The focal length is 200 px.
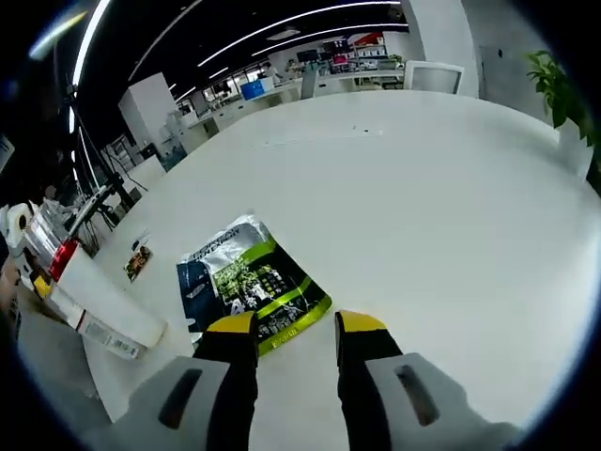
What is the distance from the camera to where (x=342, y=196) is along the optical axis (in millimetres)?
207

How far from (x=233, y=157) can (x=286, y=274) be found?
367mm

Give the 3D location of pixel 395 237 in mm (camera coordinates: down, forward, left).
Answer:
(10, 151, -81)

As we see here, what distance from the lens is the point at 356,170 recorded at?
0.24 m

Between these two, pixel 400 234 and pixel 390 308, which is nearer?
pixel 390 308

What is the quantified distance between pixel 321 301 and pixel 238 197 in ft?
0.66

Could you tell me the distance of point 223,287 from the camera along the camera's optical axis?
0.16 meters

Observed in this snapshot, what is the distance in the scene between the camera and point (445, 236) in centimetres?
13.4

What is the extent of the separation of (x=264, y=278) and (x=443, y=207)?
18.0 centimetres

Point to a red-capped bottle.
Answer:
(59,256)

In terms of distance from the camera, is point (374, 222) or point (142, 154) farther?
point (142, 154)

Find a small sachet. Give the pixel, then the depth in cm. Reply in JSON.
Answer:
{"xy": [138, 259], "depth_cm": 24.6}

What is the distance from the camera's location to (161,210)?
0.35 meters

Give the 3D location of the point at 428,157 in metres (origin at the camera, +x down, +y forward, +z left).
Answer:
(-0.094, 0.218, -0.180)

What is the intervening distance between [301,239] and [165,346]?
0.17m

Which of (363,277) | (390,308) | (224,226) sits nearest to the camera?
(390,308)

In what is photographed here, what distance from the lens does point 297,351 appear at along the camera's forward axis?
0.361ft

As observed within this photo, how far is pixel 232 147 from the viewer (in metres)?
0.50

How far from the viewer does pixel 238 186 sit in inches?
11.86

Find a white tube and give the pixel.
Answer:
[105, 299]

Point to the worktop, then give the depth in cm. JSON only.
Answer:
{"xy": [403, 207], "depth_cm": 17.2}
